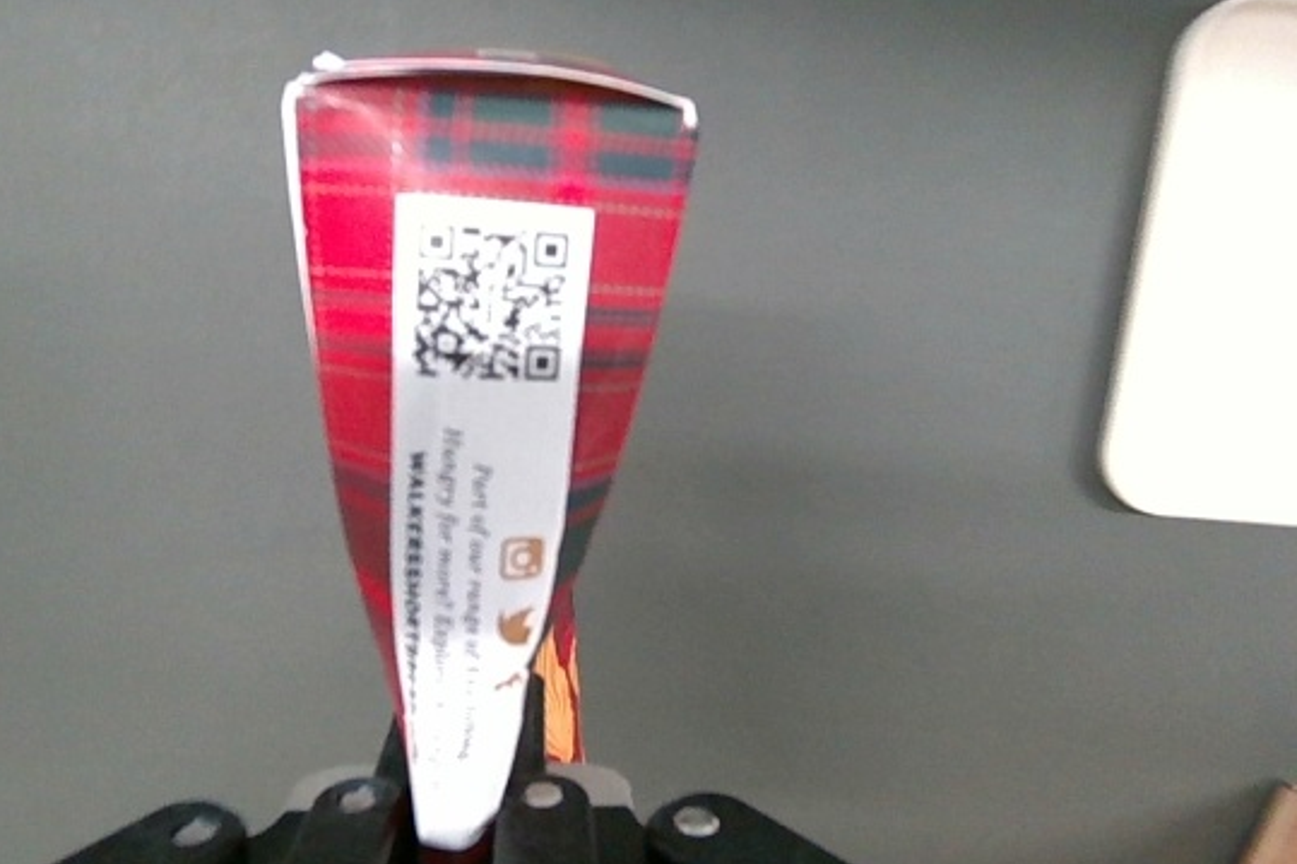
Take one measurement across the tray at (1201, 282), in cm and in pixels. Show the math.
True size ≈ 26.0 cm
Edge pixels: (1197, 20), (1197, 518)
Size in pixels = 518 − 20 = 498 px
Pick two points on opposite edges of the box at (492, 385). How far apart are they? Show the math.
True size ≈ 8.6 cm
Edge pixels: (488, 56), (499, 802)
Size in pixels = √((499 − 488)² + (802 − 56)²) = 746 px
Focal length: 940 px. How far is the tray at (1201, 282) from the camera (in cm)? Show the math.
Distance from the camera = focal length × true size ÷ size in pixels = 940 × 26.0 ÷ 498 = 49.1 cm
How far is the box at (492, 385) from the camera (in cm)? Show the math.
Distance from the camera = focal length × true size ÷ size in pixels = 940 × 8.6 ÷ 746 = 10.8 cm
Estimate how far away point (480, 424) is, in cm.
10.0
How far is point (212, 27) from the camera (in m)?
0.452
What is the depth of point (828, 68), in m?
0.464
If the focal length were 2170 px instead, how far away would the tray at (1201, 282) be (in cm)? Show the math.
Distance from the camera = focal length × true size ÷ size in pixels = 2170 × 26.0 ÷ 498 = 113.3 cm
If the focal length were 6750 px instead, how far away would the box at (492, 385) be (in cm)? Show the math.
Distance from the camera = focal length × true size ÷ size in pixels = 6750 × 8.6 ÷ 746 = 77.8 cm
